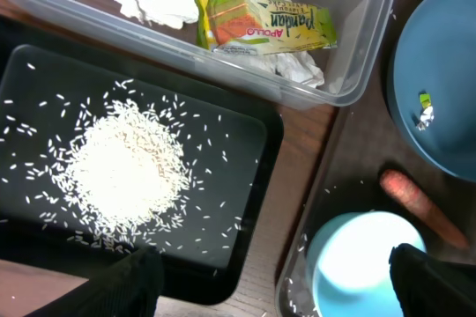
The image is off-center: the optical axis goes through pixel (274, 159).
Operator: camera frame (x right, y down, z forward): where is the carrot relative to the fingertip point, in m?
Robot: 0.127, -0.006, 0.195
